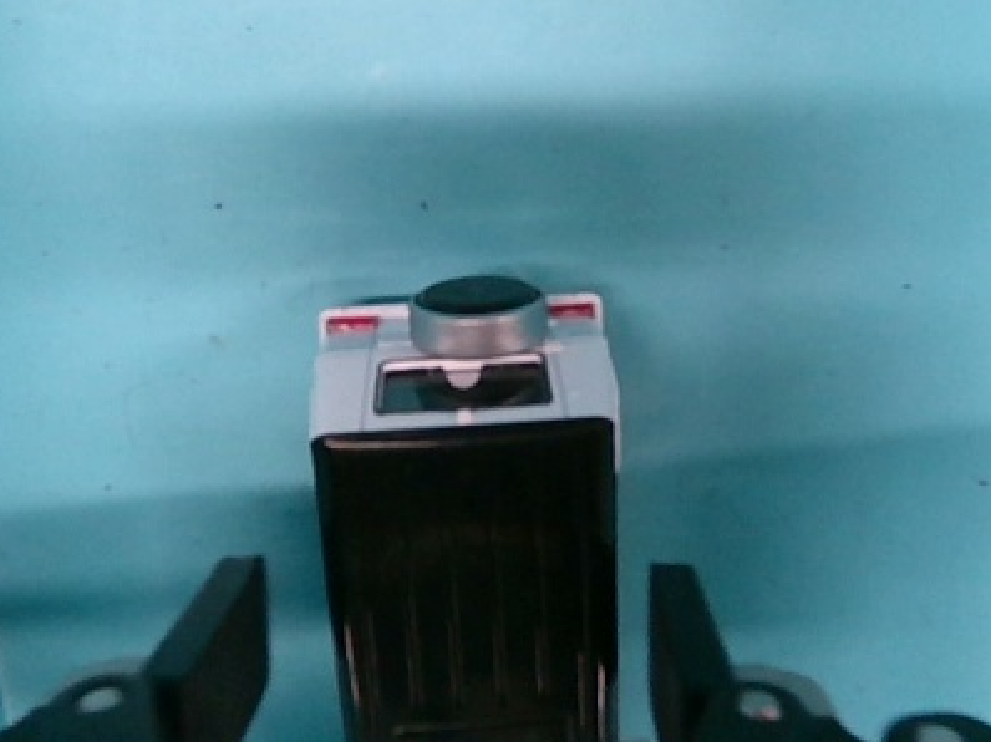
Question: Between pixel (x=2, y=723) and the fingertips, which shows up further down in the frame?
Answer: Pixel (x=2, y=723)

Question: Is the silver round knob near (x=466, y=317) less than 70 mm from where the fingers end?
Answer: Yes

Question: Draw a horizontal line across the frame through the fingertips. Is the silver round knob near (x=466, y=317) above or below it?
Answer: Above

